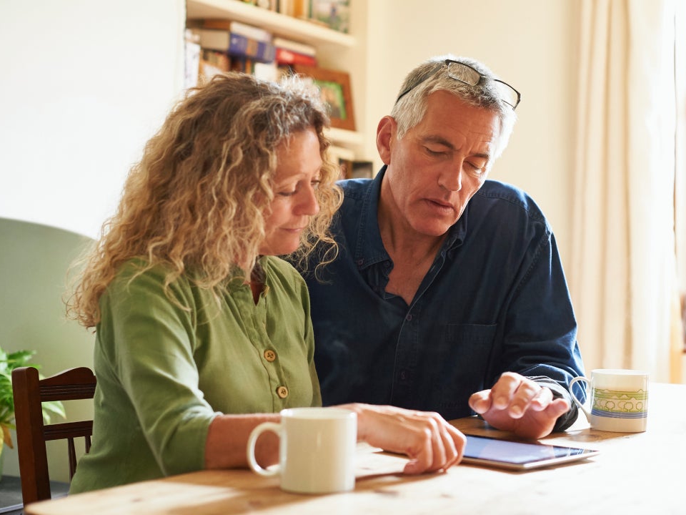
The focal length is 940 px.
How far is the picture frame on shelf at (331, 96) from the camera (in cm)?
392.8
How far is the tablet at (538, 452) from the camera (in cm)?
124.0
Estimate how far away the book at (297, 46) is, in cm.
375.5
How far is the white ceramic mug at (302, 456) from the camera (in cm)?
99.7
